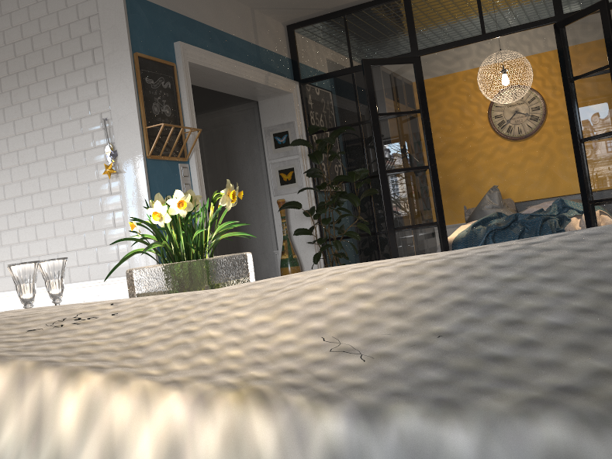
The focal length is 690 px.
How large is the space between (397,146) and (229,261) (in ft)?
17.2

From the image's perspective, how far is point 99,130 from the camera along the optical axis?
494 centimetres

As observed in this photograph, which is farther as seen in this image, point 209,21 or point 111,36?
point 209,21

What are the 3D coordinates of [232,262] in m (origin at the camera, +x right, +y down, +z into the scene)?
(-0.17, 0.08, 1.58)

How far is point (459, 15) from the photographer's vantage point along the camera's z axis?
660 cm

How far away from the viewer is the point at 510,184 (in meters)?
9.05

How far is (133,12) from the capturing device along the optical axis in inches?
193

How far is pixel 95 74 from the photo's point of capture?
194 inches

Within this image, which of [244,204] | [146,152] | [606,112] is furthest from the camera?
[244,204]

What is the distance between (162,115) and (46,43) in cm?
106

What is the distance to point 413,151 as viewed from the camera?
668 cm

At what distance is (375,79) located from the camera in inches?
259

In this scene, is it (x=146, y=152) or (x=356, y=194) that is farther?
(x=356, y=194)

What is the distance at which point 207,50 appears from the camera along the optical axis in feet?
18.6

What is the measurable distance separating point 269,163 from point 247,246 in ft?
3.68

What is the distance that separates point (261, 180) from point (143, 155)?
3083 mm

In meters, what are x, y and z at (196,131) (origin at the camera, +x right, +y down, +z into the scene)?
(-0.87, -0.78, 5.41)

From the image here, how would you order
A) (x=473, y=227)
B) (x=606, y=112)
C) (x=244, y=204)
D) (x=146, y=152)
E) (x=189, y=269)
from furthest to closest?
(x=244, y=204), (x=473, y=227), (x=606, y=112), (x=146, y=152), (x=189, y=269)

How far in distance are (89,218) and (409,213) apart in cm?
305

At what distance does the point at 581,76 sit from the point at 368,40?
2097 mm

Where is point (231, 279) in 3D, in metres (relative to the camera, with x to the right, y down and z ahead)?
(-0.17, 0.11, 1.56)

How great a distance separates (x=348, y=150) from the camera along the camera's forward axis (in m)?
7.14

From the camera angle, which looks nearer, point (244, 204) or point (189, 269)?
point (189, 269)
